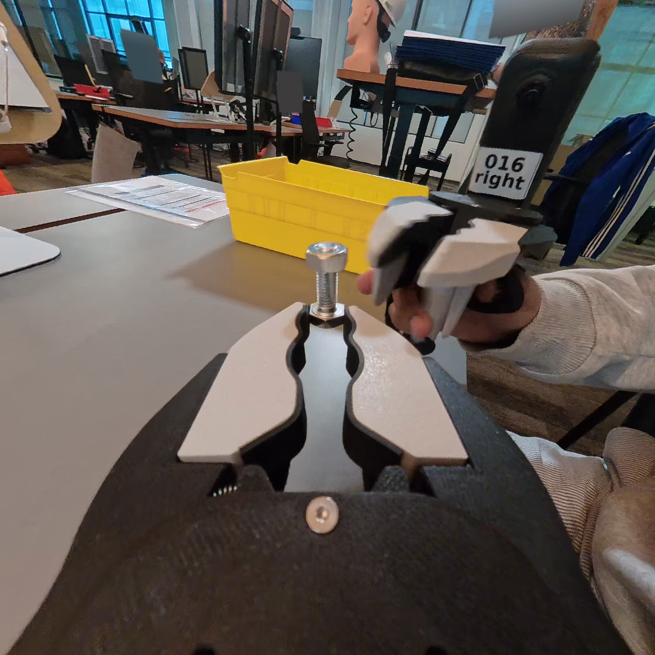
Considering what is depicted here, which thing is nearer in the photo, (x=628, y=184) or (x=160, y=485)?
(x=160, y=485)

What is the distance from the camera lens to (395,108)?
1551mm

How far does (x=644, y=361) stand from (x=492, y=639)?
12.28 inches

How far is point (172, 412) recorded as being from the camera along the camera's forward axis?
74 mm

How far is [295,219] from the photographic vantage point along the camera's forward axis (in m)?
0.376

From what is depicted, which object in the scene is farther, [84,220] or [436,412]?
[84,220]

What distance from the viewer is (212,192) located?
64.0 cm

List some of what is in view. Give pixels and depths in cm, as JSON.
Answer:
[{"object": "silver bolt", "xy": [326, 274], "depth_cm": 11.7}, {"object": "laminated sheet", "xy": [152, 198], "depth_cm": 55.2}, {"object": "hex nut", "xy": [325, 312], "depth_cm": 12.9}, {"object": "grey table", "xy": [124, 283], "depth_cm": 31.1}]

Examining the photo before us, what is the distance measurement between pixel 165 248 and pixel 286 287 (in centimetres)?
19.2

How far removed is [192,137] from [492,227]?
2.552 m

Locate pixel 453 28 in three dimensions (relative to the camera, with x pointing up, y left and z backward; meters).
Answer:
(4.985, -2.096, -4.581)

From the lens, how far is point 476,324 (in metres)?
0.207

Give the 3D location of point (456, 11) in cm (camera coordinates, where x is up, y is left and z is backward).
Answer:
(514.3, -209.6, -447.2)

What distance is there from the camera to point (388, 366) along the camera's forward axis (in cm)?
8.9

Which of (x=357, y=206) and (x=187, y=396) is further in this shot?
(x=357, y=206)

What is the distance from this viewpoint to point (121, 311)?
27.3 cm

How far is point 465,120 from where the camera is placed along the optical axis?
4.456 metres

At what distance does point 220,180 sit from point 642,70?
5.984 meters
